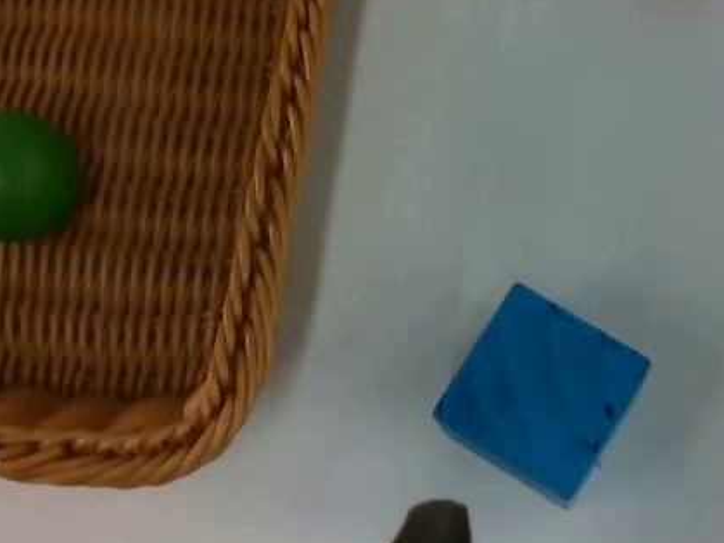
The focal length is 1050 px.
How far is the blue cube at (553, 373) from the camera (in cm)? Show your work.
Real size ~ 5.2 cm
Endpoints: (496, 466), (586, 322)
Size in pixels = sqrt((586 - 496)**2 + (466 - 322)**2) = 170 px
Depth = focal length * real size / size in pixels = 1050 * 5.2 / 170 = 32.1 cm
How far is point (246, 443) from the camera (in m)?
0.365
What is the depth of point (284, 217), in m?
0.321
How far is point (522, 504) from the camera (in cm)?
35.6
